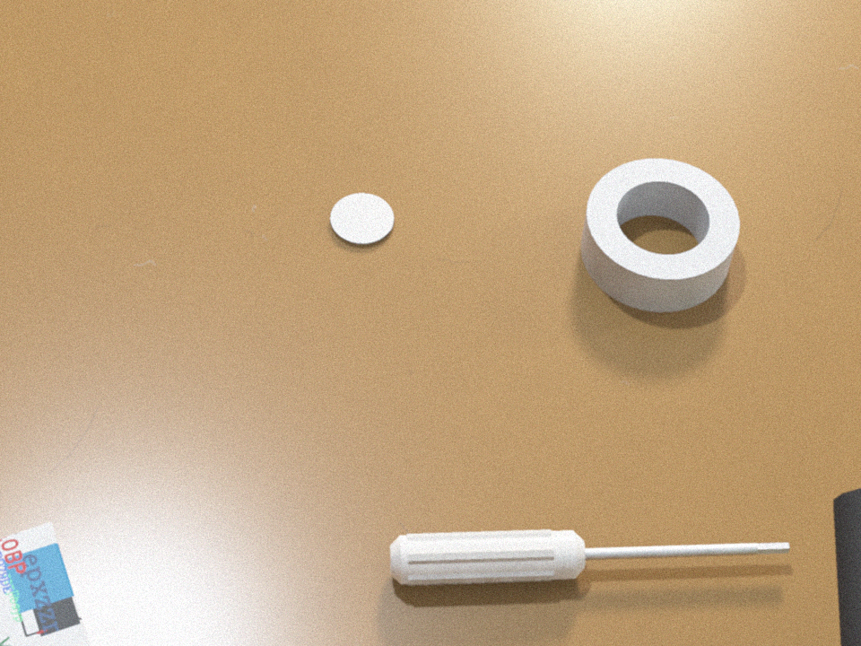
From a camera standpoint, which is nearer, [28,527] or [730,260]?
[28,527]

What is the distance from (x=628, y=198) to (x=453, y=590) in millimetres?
157

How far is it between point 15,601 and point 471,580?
134 mm

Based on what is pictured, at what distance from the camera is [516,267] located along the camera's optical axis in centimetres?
62.4

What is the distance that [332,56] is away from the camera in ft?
2.22

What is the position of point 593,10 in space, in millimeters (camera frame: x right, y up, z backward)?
(63, 120, -696)

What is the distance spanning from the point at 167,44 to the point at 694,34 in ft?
0.66

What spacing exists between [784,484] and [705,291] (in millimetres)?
74

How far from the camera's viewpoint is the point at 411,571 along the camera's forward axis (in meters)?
0.54

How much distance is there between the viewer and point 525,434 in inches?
23.06

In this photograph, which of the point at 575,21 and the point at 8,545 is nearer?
the point at 8,545

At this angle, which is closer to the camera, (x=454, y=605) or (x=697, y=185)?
(x=454, y=605)

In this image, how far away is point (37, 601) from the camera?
0.52 meters

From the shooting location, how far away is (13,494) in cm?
56.6

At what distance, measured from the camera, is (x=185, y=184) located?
64.0 centimetres

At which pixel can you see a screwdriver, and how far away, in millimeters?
(526, 555), 544 millimeters

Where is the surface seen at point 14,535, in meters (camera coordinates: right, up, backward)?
(-0.121, -0.062, -0.527)

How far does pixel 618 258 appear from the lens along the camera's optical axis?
1.982 feet
